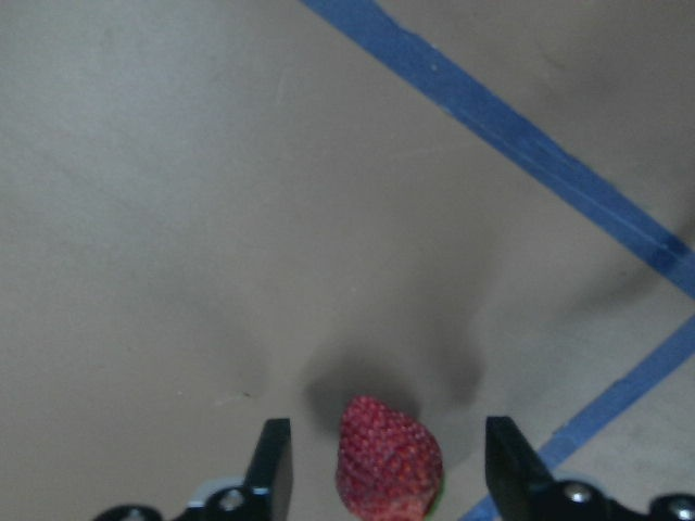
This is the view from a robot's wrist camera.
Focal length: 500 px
Pixel (198, 240) — depth? Tell me briefly.
Answer: Maybe 140 millimeters.
So is pixel (405, 182) further from the camera than 90 millimeters, would you say? Yes or no?
Answer: yes
What's the distance between pixel (351, 344) and pixel (198, 240)? Tell me briefly.
Answer: Close to 54 millimeters.
Could you work out the distance between pixel (40, 254) and pixel (610, 428)? Tell me briefly.
Answer: That's roughly 180 millimeters.
What depth does the camera see pixel (40, 254) at? Tell me briefly.
Answer: The camera is 144 millimeters from pixel (40, 254).
What's the range from the camera to pixel (610, 428)? Tell me briefly.
Answer: About 159 millimeters from the camera.
Quick one: pixel (351, 344) or pixel (388, 38), which is farther out from the camera? Tell me briefly.
Answer: Pixel (351, 344) is further away.
How far away from the viewer does pixel (338, 363) sit? Tell me briefly.
Answer: Around 154 millimeters.
